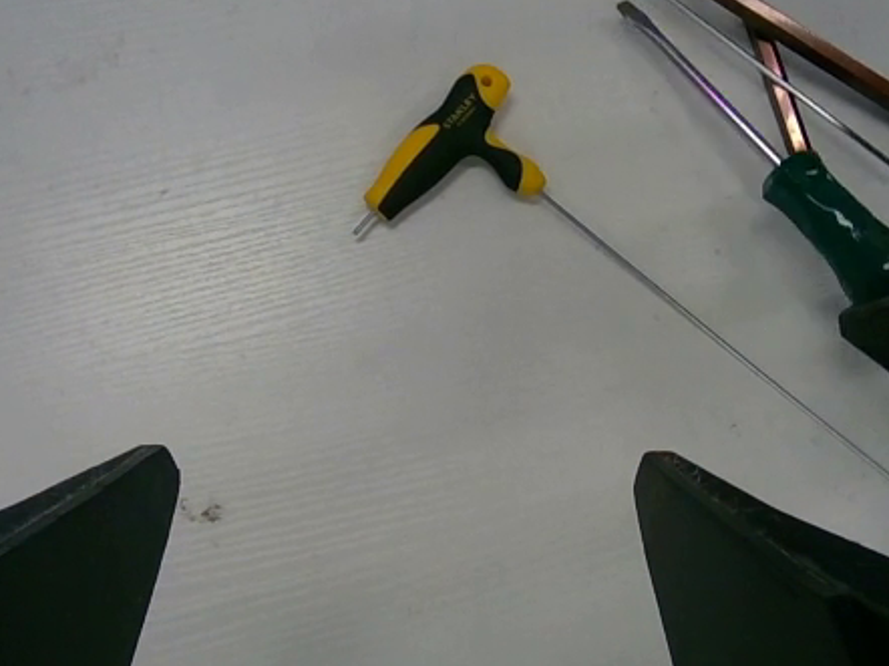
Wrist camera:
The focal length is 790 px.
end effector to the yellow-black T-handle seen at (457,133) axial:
19 centimetres
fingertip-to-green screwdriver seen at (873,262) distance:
22 centimetres
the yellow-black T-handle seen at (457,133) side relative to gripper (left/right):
right
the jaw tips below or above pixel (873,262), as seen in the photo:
below
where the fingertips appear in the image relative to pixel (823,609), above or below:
above
